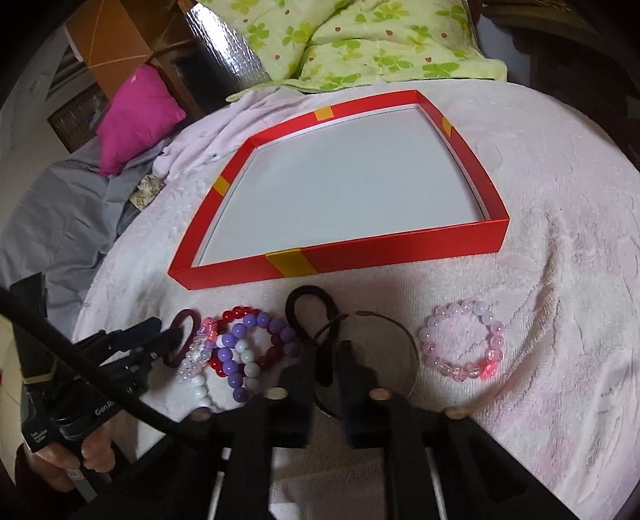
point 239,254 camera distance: 20.8cm
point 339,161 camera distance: 23.0cm
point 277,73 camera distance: 59.7cm
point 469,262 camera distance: 13.2cm
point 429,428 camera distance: 6.0cm
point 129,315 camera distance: 24.4cm
